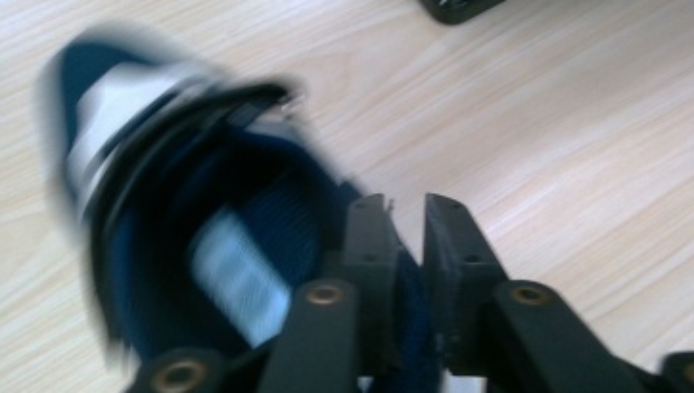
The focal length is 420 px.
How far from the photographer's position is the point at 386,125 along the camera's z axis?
0.682 feet

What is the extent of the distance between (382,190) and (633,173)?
12.0cm

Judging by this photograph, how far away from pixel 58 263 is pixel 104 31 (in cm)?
12.9

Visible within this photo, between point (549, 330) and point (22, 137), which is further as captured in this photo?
point (22, 137)

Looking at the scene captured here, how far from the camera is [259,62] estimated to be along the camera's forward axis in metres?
0.224

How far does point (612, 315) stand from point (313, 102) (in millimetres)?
170

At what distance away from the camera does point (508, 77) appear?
8.32 inches

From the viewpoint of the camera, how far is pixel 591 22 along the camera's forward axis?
0.218 metres

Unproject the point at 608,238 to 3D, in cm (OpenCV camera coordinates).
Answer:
(11.9, 1.9, 18.3)

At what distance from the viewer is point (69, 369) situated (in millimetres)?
182

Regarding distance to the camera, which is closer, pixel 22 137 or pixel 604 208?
pixel 604 208

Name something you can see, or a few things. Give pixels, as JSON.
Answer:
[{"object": "navy sneaker", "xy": [198, 252]}]

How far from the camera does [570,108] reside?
0.204m

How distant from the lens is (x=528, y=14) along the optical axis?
223mm

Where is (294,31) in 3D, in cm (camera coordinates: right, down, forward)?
(-2.8, -9.0, 22.9)

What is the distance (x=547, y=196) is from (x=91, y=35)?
0.256 metres

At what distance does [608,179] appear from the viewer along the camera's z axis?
0.191m

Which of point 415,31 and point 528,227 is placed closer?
point 528,227
